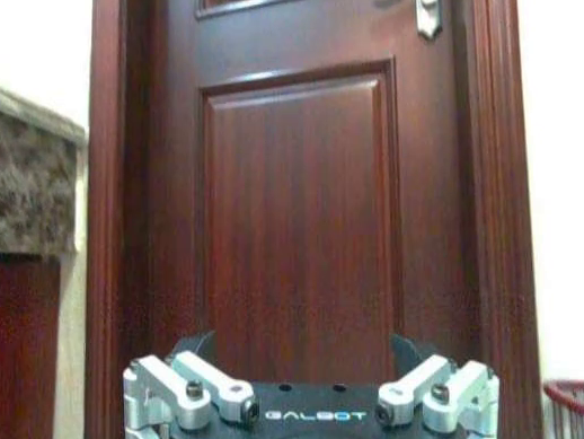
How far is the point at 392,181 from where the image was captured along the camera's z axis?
0.744 meters

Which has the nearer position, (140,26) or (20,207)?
(20,207)

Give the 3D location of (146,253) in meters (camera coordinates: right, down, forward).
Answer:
(-0.329, 0.057, 0.818)

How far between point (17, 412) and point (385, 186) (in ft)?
2.518

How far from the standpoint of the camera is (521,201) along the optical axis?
1.918 feet

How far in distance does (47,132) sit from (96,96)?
0.114 meters

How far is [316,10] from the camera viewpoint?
0.803m

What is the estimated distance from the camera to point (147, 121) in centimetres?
84.2

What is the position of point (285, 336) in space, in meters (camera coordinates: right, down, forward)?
(-0.014, 0.185, 0.770)

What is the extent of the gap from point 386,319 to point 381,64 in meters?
0.391

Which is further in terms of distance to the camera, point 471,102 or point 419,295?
point 419,295

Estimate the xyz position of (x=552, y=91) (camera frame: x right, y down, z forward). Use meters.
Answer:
(0.424, -0.155, 0.604)

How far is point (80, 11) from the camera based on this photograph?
80.9 cm

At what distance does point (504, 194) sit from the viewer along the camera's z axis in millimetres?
594

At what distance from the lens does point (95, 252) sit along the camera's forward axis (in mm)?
730

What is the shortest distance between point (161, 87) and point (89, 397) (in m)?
0.526

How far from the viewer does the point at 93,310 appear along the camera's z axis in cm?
71.9

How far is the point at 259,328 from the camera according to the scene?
782 mm

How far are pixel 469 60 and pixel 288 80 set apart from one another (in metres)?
0.357

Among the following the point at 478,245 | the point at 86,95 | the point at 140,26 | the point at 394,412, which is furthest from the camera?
the point at 140,26

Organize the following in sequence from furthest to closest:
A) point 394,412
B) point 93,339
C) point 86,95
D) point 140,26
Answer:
point 140,26
point 86,95
point 93,339
point 394,412

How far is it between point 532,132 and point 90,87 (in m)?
0.841

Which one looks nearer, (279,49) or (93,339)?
(93,339)
